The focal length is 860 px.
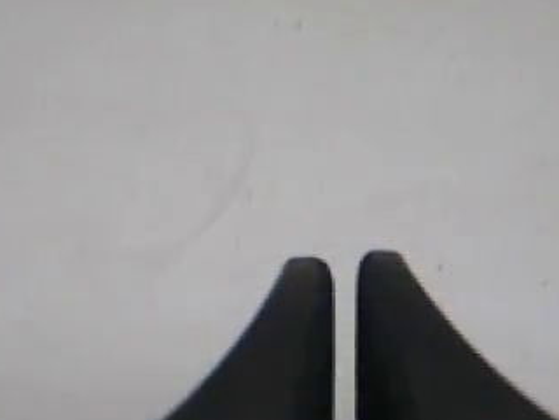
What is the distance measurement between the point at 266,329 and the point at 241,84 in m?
0.22

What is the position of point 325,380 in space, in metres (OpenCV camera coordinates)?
(0.005, 0.018, 0.095)

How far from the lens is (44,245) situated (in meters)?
0.30

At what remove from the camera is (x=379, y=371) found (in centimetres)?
9.2

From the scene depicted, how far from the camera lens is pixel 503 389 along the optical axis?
0.269 ft

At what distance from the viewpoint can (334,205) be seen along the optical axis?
296 mm

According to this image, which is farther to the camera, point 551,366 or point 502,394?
point 551,366

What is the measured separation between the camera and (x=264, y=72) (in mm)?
306

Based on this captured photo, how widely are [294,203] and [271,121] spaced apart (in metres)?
0.03

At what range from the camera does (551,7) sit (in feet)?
1.00

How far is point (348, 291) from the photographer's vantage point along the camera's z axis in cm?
29.0

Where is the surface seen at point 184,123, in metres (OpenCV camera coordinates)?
(-0.034, -0.031, 0.304)

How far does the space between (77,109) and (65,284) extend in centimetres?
6.1

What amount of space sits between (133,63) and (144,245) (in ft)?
0.22

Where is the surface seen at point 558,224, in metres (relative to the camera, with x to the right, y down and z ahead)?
(0.094, 0.005, 0.291)

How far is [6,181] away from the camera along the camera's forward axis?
0.30 m

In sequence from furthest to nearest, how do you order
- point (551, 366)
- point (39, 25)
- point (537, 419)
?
point (39, 25), point (551, 366), point (537, 419)

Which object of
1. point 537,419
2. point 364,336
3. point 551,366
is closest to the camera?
point 537,419

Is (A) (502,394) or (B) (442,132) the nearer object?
(A) (502,394)

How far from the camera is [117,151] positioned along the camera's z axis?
30.4cm

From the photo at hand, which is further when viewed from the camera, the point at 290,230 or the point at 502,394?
the point at 290,230

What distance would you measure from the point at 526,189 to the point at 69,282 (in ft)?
0.52

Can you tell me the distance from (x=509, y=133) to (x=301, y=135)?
0.07 metres
